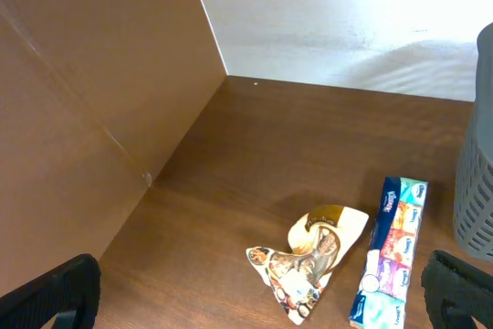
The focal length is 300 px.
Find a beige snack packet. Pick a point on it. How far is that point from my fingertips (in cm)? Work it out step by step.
Where the fingertips would meet: at (272, 270), depth ≈ 9.5 cm
Beige snack packet: at (324, 233), depth ≈ 51.8 cm
Ahead = object depth - fingertip depth = 51.8 - 9.5 = 42.3 cm
Right of the fingertips ≈ 8.6 cm
Down from the fingertips ≈ 8.5 cm
Distance = √(ahead² + right² + down²) = √(42.3² + 8.6² + 8.5²) = 44.0 cm
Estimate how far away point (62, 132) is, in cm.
49.8
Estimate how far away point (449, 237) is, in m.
0.52
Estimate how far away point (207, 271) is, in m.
0.56
